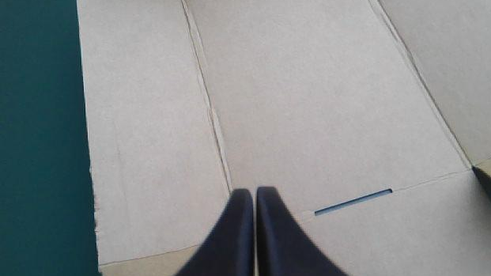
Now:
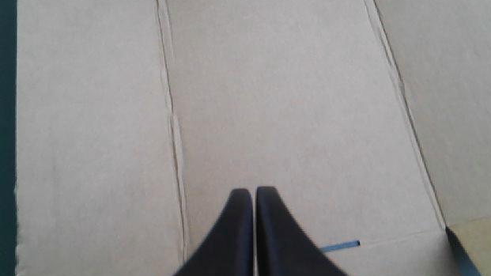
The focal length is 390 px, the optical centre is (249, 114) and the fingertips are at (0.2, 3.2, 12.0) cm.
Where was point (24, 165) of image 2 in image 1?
[95, 151]
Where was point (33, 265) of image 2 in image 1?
[109, 226]
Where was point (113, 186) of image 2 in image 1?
[167, 165]
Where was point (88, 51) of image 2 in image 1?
[137, 65]
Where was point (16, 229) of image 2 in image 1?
[93, 199]
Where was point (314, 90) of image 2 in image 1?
[331, 71]
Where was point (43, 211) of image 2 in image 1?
[113, 185]
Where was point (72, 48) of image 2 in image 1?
[124, 64]
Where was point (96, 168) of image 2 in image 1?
[152, 151]
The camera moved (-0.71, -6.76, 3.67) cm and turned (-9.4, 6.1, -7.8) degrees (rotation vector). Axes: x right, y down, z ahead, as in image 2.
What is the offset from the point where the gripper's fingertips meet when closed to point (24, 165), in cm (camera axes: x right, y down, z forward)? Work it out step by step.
Match in image 1: (95, 151)
Lens distortion: small
Corrected for the turn = (95, 151) rotated by (9.4, -6.1, 7.8) degrees = (45, 62)
Parallax in y = 62 - 165 = -103 px
Pixels from centre = 62 - 114 = -52 px
Depth = (focal length · move down - pixels from centre · move ahead) / parallax = (390 · (-6.76) - (-52) · 3.67) / (-103) = (-2636.4 - (-190.84)) / (-103) = -2445.56 / (-103) = 23.7 cm
Right of the camera = (x - centre x) · depth / focal length = (24 - 249) · 23.7 / 390 = -13.7 cm
Down from the camera = (y - centre y) · depth / focal length = (165 - 114) · 23.7 / 390 = 3.1 cm
From the fingertips = (right, down, depth) - fingertips = (-13.7, 3.1, 23.7) - (0.2, 3.2, 12.0) = (-13.9, -0.1, 11.7) cm
Between the fingers? no
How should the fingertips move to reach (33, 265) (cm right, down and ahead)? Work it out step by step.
Match in image 1: (109, 226)
Lens distortion: small
Corrected for the turn = (109, 226) rotated by (9.4, -6.1, 7.8) degrees = (55, 140)
Parallax in y = 140 - 265 = -125 px
Pixels from centre = 140 - 114 = 26 px
Depth = (focal length · move down - pixels from centre · move ahead) / parallax = (390 · (-6.76) - 26 · 3.67) / (-125) = (-2636.4 - 95.42) / (-125) = -2731.82 / (-125) = 21.9 cm
Right of the camera ≈ -12.0 cm
Down from the camera ≈ 8.4 cm
From the fingertips = (right, down, depth) - fingertips = (-12.0, 8.4, 21.9) - (0.2, 3.2, 12.0) = (-12.2, 5.2, 9.9) cm
Between the fingers? no
